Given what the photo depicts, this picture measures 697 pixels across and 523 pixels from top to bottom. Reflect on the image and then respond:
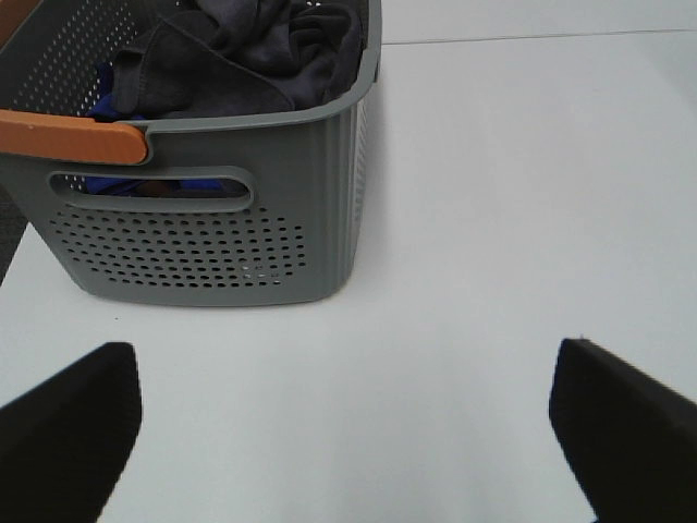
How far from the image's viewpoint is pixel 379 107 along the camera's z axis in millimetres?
613

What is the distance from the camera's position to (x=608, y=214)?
1.637 ft

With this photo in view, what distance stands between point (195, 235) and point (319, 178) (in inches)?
3.77

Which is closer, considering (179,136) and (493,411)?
(179,136)

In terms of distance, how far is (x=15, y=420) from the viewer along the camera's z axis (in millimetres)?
84

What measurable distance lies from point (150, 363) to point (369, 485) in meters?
0.182

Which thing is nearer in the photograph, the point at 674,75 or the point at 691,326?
the point at 691,326

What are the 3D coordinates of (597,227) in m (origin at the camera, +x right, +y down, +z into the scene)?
(0.226, -0.010, 0.488)

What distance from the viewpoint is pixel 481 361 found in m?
0.400

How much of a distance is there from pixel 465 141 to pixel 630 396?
0.502 meters

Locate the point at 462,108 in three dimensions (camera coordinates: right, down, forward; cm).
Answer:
(13.1, -14.6, 61.0)

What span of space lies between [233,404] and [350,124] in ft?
0.693

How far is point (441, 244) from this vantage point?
0.475 m

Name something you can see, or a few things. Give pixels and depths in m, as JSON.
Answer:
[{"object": "dark charcoal-grey towel", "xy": [256, 56], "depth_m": 0.503}, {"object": "grey perforated basket", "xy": [219, 241], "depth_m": 0.361}, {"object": "orange handle", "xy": [71, 141], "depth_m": 0.286}]

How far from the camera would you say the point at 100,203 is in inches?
13.12

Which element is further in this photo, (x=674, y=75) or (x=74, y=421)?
(x=674, y=75)

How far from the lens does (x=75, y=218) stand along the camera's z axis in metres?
0.352

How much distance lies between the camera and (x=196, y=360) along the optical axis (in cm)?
40.3
